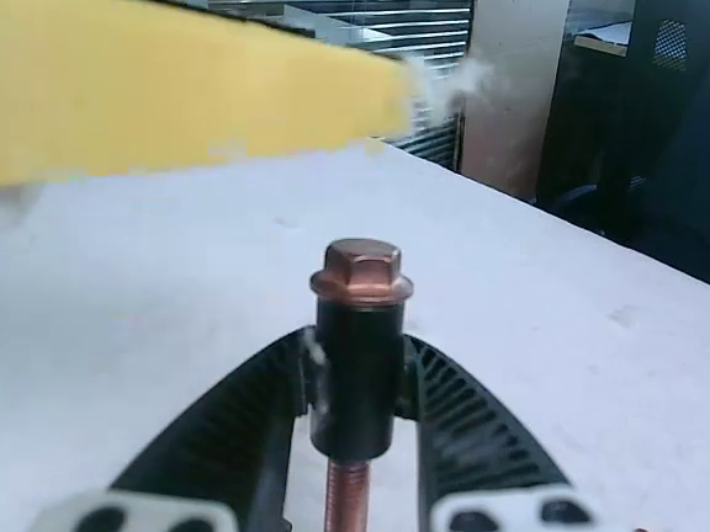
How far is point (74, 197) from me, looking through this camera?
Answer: 42.5 cm
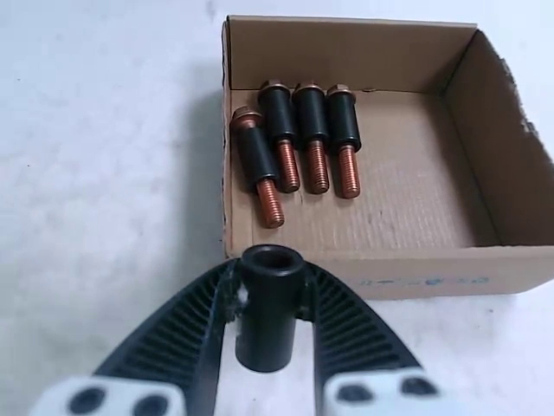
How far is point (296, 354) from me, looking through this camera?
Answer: 17.8 cm
